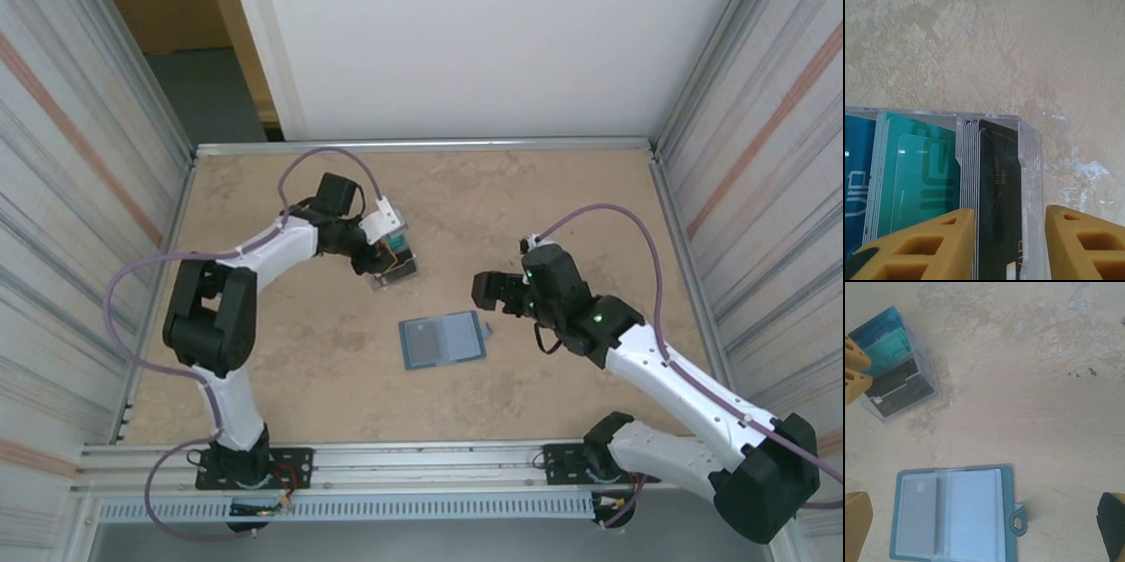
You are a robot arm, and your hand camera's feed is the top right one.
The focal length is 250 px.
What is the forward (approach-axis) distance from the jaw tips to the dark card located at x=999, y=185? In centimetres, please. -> ~3.4 cm.
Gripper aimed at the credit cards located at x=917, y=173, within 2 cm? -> No.
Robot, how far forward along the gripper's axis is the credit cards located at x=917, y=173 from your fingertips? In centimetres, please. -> ~2.8 cm.
